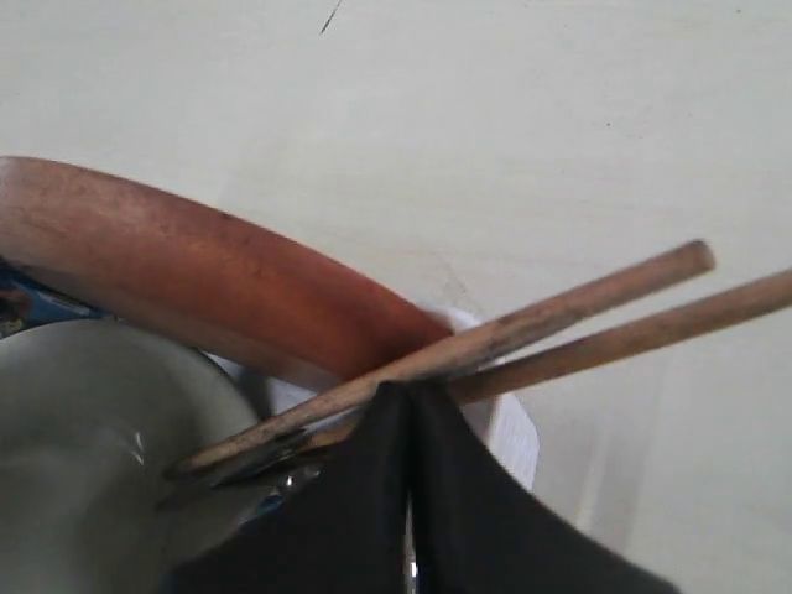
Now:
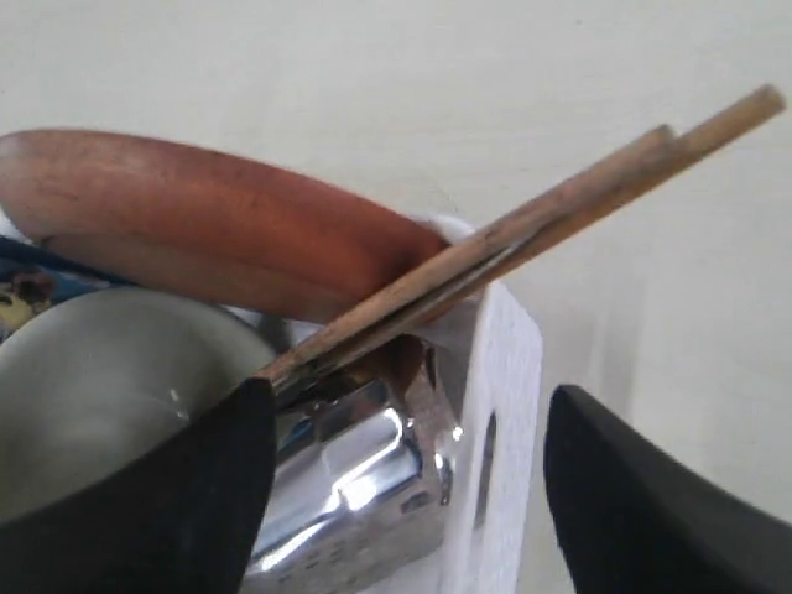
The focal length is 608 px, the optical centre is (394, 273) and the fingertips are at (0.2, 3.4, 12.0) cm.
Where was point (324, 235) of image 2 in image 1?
[324, 314]
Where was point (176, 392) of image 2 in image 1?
[140, 437]
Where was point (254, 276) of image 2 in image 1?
[242, 340]
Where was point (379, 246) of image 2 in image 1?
[377, 328]
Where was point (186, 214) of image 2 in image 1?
[181, 274]
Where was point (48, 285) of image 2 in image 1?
[23, 304]
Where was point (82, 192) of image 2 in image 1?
[71, 230]
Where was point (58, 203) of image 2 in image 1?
[43, 237]
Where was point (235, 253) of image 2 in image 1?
[228, 320]
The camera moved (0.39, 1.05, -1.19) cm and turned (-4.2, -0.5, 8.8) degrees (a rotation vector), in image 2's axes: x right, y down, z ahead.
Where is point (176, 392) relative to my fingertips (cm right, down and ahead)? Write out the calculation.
Same point in image 1: (140, 437)
Lens distortion: small
Corrected for the turn = (140, 437) rotated by (4.2, 0.5, -8.8) degrees = (175, 425)
Shift in y = 425 - 392 = 33 px
Pixels from centre = 425 - 273 = 152 px
Depth = (focal length * move down - pixels from centre * move ahead) / shift = (608 * 1.05 - 152 * (-1.19)) / 33 = (638.4 - (-180.88)) / 33 = 819.28 / 33 = 24.8 cm
Right of the camera = (x - centre x) * depth / focal length = (176 - 394) * 24.8 / 608 = -8.9 cm
Down from the camera = (y - centre y) * depth / focal length = (392 - 273) * 24.8 / 608 = 4.9 cm
Offset = (right, down, depth) - fingertips = (-8.9, 4.9, 24.8) - (0.2, 3.4, 12.0) = (-9.1, 1.5, 12.8) cm
If I closed now, would that point be between the fingertips? no
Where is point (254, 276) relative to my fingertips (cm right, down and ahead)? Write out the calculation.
Same point in image 1: (242, 340)
Lens distortion: small
Corrected for the turn = (242, 340) rotated by (4.2, 0.5, -8.8) degrees = (257, 317)
Shift in y = 317 - 276 = 41 px
Pixels from centre = 317 - 273 = 44 px
Depth = (focal length * move down - pixels from centre * move ahead) / shift = (608 * 1.05 - 44 * (-1.19)) / 41 = (638.4 - (-52.36)) / 41 = 690.76 / 41 = 16.8 cm
Right of the camera = (x - centre x) * depth / focal length = (254 - 394) * 16.8 / 608 = -3.9 cm
Down from the camera = (y - centre y) * depth / focal length = (276 - 273) * 16.8 / 608 = 0.1 cm
Offset = (right, down, depth) - fingertips = (-3.9, 0.1, 16.8) - (0.2, 3.4, 12.0) = (-4.1, -3.3, 4.8) cm
If I closed now, would that point be between the fingertips? no
